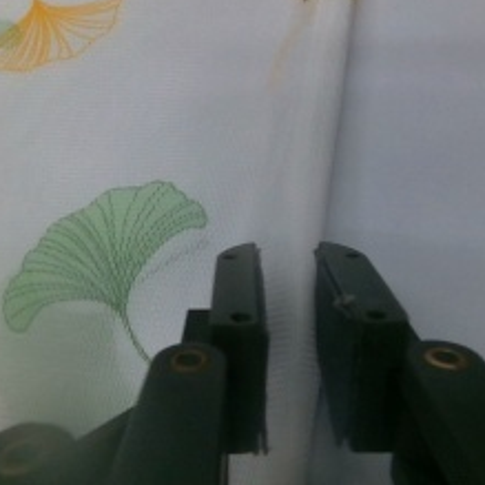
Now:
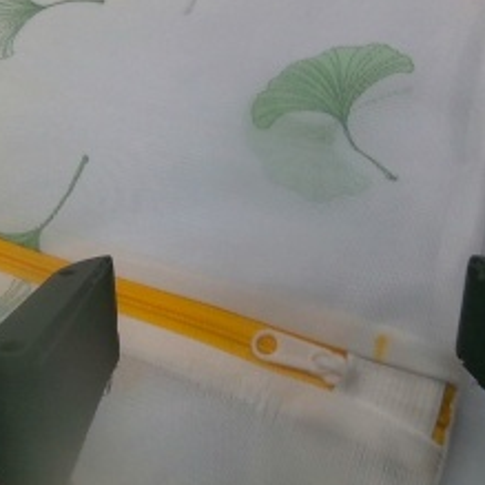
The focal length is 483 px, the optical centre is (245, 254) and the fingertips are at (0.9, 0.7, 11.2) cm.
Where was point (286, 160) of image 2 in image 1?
[49, 378]
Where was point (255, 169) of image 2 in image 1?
[7, 403]
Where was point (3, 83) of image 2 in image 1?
out of view
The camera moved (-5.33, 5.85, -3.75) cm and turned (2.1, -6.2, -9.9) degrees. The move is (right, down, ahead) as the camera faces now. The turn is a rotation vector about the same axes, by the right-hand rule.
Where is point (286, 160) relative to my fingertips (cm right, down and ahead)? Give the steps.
In image 1: (49, 378)
Lens distortion: small
With the camera's turn undone = (49, 378) rotated by (-2.1, 6.2, 9.9) degrees = (87, 362)
Shift in y = 362 - 160 = 202 px
Pixels from centre = 362 - 254 = 108 px
Depth = (focal length · move down - pixels from centre · move ahead) / shift = (483 · 5.85 - 108 · (-3.75)) / 202 = (2825.55 - (-405)) / 202 = 3230.55 / 202 = 16.0 cm
Right of the camera = (x - centre x) · depth / focal length = (286 - 245) · 16.0 / 483 = 1.4 cm
Down from the camera = (y - centre y) · depth / focal length = (160 - 254) · 16.0 / 483 = -3.1 cm
From the fingertips = (right, down, depth) - fingertips = (1.4, -3.1, 16.0) - (0.9, 0.7, 11.2) = (0.5, -3.8, 4.8) cm
Is that point where the fingertips would close? no
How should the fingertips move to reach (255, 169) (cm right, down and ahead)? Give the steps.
In image 1: (7, 403)
Lens distortion: small
With the camera's turn undone = (7, 403) rotated by (-2.1, 6.2, 9.9) degrees = (44, 378)
Shift in x = 44 - 255 = -211 px
Pixels from centre = 44 - 245 = -201 px
Depth = (focal length · move right - pixels from centre · move ahead) / shift = (483 · (-5.33) - (-201) · (-3.75)) / (-211) = (-2574.39 - 753.75) / (-211) = -3328.14 / (-211) = 15.8 cm
Right of the camera = (x - centre x) · depth / focal length = (255 - 245) · 15.8 / 483 = 0.3 cm
Down from the camera = (y - centre y) · depth / focal length = (169 - 254) · 15.8 / 483 = -2.8 cm
From the fingertips = (right, down, depth) - fingertips = (0.3, -2.8, 15.8) - (0.9, 0.7, 11.2) = (-0.6, -3.5, 4.6) cm
Is that point where the fingertips would close? no
